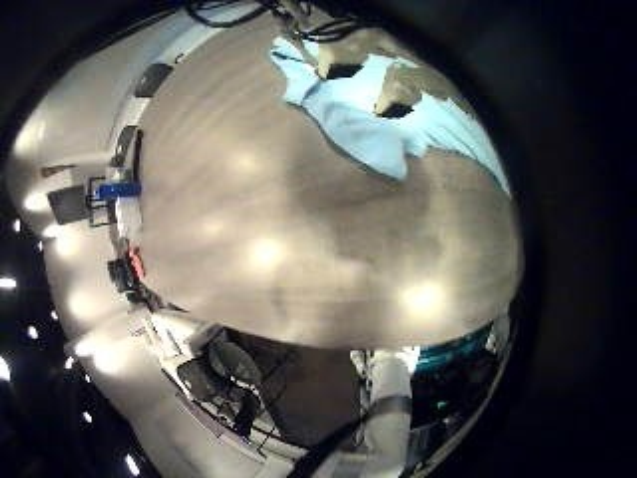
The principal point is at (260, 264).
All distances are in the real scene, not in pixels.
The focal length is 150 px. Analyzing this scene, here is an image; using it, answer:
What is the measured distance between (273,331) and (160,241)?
52.7cm

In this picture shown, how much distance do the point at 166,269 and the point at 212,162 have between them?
1.478ft

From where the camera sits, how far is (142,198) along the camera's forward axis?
1.862ft

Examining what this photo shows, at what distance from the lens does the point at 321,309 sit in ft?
0.765

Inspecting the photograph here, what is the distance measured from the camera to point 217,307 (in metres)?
0.395

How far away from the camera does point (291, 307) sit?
0.264m

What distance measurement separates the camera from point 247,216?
0.873ft

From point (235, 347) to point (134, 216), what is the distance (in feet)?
3.460

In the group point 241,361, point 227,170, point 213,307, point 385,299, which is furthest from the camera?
point 241,361

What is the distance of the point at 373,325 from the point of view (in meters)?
0.189

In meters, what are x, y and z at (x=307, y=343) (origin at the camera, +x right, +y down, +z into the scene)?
(0.095, 0.155, 0.265)

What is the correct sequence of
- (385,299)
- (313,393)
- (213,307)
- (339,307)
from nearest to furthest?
(385,299), (339,307), (213,307), (313,393)

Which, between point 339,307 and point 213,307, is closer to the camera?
point 339,307

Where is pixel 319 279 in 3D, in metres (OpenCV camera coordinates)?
(0.095, 0.023, 0.224)

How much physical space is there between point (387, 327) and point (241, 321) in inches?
12.01

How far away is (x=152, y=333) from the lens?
2.425 m

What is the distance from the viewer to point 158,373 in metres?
2.662

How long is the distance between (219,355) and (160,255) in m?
1.083

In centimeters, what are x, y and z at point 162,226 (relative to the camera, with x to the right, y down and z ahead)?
(-35.6, -14.4, 47.8)

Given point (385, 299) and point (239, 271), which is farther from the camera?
point (239, 271)

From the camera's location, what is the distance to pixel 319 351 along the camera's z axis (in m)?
1.154

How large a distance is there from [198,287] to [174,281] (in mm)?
170
